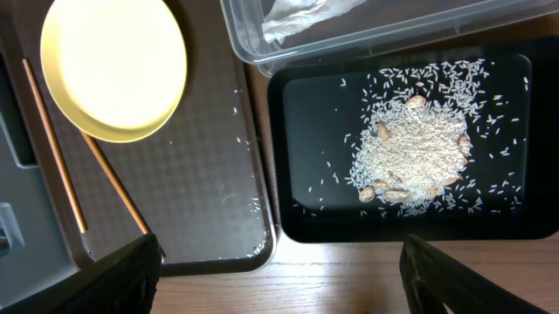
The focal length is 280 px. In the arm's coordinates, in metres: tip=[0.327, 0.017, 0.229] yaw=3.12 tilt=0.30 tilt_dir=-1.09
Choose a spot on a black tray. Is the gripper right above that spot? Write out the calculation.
Black tray: pixel (311, 127)
Going straight down, the gripper lands at: (308, 152)
Error right in the picture ≈ 0.003 m
Error up in the picture ≈ 0.028 m
Picture right, in the arm's axes = (cos(yaw), sin(yaw)) = (cos(3.12), sin(3.12)) = (-1.000, 0.022)
Picture up, in the arm's axes = (-sin(yaw), cos(yaw)) = (-0.022, -1.000)
Move = error right × picture right + error up × picture up = 0.003 × (-1.000, 0.022) + 0.028 × (-0.022, -1.000) = (-0.004, -0.028) m
New position = tip + move = (0.327, 0.017) + (-0.004, -0.028) = (0.323, -0.011) m
Distance to move = √((-0.004)² + (-0.028)²) = 0.028 m
Lined up (within 0.02 m)? 0.028 ≥ 0.02, so no
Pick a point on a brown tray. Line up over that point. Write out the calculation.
Brown tray: pixel (189, 171)
Going straight down, the gripper lands at: (308, 152)
Error right in the picture ≈ -0.147 m
Error up in the picture ≈ -0.029 m
Picture right, in the arm's axes = (cos(yaw), sin(yaw)) = (cos(3.12), sin(3.12)) = (-1.000, 0.022)
Picture up, in the arm's axes = (-sin(yaw), cos(yaw)) = (-0.022, -1.000)
Move = error right × picture right + error up × picture up = -0.147 × (-1.000, 0.022) + (-0.029) × (-0.022, -1.000) = (0.148, 0.026) m
New position = tip + move = (0.327, 0.017) + (0.148, 0.026) = (0.475, 0.043) m
Distance to move = √(0.148² + 0.026²) = 0.150 m
Lined up before the move (within 0.02 m)? 0.150 ≥ 0.02, so no
